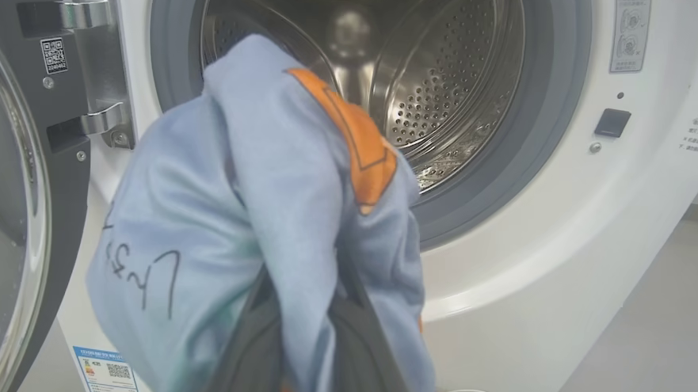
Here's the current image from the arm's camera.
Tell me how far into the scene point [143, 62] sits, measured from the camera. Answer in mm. 288 mm
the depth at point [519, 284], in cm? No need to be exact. 39 cm
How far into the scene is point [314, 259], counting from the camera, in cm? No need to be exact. 8 cm
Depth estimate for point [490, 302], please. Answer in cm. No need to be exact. 39 cm
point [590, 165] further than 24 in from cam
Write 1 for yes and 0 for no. 0
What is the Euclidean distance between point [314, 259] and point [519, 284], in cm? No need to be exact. 36 cm
